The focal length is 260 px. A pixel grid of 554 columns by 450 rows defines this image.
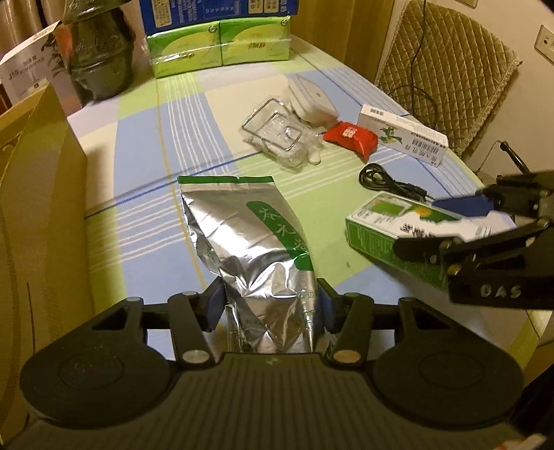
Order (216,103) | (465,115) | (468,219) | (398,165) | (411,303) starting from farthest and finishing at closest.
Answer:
(465,115)
(216,103)
(398,165)
(468,219)
(411,303)

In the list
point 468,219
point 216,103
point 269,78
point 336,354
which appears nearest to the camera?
point 336,354

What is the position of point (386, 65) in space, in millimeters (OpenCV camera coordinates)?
(402, -543, 725)

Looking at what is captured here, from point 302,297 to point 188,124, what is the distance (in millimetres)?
291

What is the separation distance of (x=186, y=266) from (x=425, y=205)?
8.22 inches

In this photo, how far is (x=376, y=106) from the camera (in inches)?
14.42

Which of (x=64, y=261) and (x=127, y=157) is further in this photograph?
(x=127, y=157)

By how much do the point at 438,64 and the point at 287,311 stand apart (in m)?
0.842

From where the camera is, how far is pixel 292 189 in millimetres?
266

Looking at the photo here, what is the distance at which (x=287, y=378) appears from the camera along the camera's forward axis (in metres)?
0.052

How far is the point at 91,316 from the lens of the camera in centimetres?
17.4

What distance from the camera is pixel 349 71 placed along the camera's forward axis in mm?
433

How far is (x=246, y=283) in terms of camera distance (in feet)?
0.437

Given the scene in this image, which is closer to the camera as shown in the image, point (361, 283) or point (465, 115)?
point (361, 283)

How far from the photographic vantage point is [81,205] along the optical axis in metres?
0.232

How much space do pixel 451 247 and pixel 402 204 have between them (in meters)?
0.090

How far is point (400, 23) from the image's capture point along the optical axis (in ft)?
1.919

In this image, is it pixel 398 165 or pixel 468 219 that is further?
pixel 398 165

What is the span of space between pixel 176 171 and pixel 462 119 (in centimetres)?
77.0

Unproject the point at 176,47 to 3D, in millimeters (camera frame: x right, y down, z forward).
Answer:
(-169, -305, 359)

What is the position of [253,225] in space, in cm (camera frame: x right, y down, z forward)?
(-1.0, 0.3, 14.4)

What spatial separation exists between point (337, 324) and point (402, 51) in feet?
2.983

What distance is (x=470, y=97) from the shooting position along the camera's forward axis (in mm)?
512
